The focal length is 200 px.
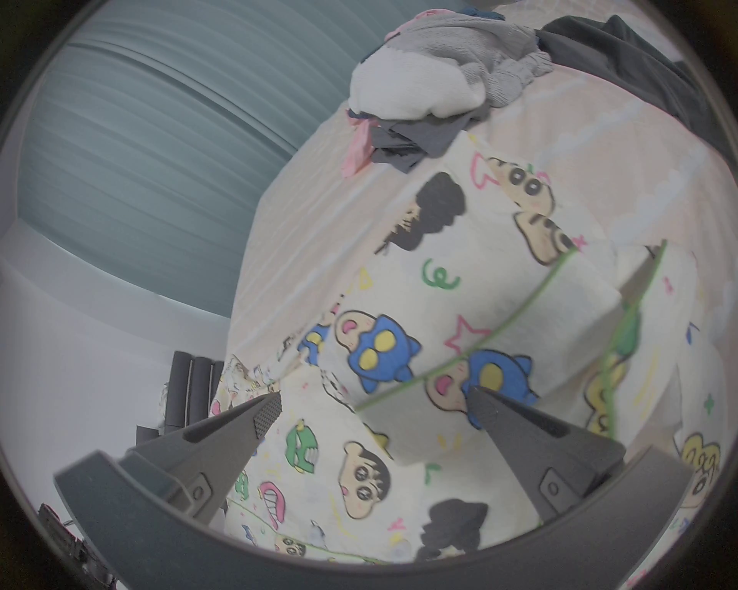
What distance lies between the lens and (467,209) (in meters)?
0.107

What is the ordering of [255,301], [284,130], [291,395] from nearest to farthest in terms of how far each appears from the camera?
[291,395] → [255,301] → [284,130]

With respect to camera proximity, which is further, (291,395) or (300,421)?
(291,395)

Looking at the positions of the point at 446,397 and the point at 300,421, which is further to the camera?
the point at 300,421

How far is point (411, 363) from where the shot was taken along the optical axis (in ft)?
0.349

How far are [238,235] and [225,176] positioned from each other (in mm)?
446

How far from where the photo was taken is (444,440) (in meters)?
0.087

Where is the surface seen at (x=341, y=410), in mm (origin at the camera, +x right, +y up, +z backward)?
(-20, -86, -136)

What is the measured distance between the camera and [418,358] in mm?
106

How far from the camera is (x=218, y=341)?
5.062ft

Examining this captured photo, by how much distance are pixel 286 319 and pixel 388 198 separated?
0.189m

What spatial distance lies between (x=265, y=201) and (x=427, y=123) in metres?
0.831

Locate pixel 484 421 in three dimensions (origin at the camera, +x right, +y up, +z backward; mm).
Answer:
(51, -55, -71)

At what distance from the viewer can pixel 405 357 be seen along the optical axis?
0.358ft

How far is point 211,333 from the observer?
1.521 meters

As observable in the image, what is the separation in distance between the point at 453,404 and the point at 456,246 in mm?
87

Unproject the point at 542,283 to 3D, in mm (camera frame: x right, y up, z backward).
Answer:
(89, 6, -82)

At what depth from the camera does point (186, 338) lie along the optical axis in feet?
4.279

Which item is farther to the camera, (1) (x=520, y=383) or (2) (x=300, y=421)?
(2) (x=300, y=421)

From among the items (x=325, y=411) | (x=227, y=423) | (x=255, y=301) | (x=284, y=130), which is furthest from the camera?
(x=284, y=130)

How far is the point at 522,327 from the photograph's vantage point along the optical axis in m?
0.084

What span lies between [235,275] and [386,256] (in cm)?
179.7

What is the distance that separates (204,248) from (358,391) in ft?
5.576
